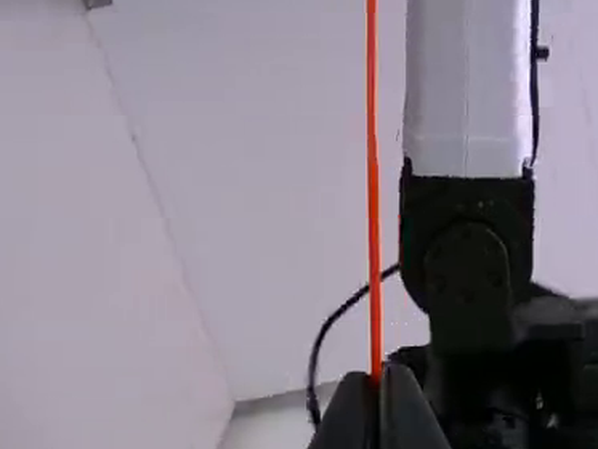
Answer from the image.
In terms of distance to the camera, between the spot at (542, 105) and the spot at (315, 318) the larger belongs to the spot at (315, 318).
Looking at the spot at (53, 351) and the spot at (444, 310), what sits nearer the lens is the spot at (444, 310).
Given the spot at (417, 425) and the spot at (504, 5), the farther one from the lens is the spot at (504, 5).
By my estimate, the spot at (534, 7) is 259mm from the camera.
Measured point to point, the spot at (534, 7) and the spot at (504, 5) are 24mm apart.
